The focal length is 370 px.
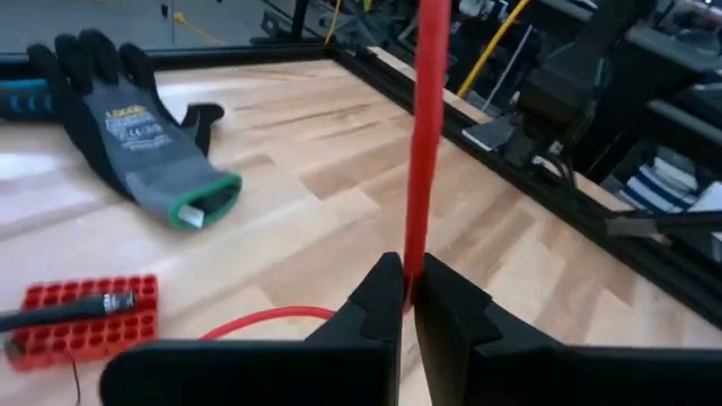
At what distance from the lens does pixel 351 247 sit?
1.080ft

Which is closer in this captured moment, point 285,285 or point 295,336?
point 295,336

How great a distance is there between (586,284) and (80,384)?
0.447 metres

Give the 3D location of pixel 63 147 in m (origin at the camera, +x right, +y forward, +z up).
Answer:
(-0.257, 0.308, 0.051)

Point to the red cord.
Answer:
[428,135]

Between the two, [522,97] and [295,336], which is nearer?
[295,336]

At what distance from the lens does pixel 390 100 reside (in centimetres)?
60.4

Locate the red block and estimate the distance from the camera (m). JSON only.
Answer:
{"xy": [79, 319], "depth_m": 0.200}

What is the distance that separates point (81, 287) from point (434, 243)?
286 mm

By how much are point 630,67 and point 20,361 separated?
972 millimetres

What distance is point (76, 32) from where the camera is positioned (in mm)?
2044

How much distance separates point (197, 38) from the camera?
250.1 centimetres

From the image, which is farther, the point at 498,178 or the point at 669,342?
the point at 498,178

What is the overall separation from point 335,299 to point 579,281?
28.6cm

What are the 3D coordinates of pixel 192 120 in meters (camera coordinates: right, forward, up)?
(-0.170, 0.359, 0.086)

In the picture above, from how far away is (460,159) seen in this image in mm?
528

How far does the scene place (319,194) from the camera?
371mm

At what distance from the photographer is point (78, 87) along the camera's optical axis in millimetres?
304

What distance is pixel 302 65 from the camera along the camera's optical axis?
0.596m
